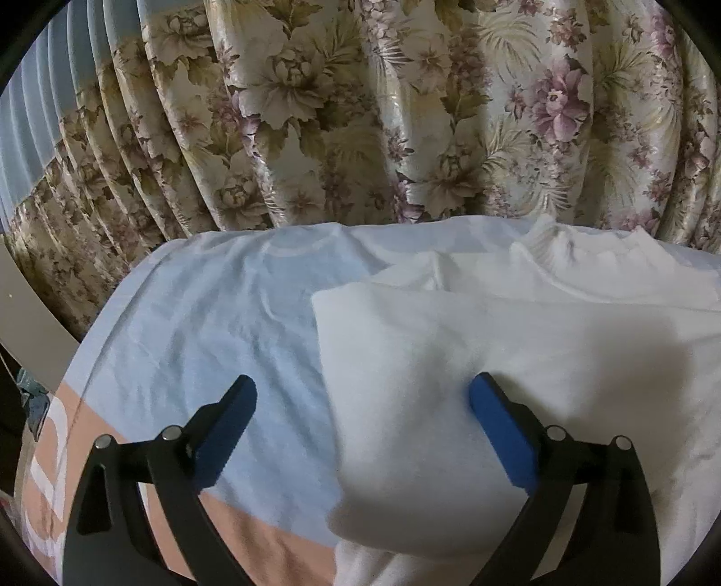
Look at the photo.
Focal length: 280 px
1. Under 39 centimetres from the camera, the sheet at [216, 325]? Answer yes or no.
yes
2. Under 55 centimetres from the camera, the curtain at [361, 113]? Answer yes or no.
yes
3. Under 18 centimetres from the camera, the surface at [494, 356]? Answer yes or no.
yes
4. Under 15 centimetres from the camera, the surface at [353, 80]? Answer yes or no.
no
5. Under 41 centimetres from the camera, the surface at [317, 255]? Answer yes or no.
yes
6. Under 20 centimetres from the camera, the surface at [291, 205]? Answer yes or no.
no
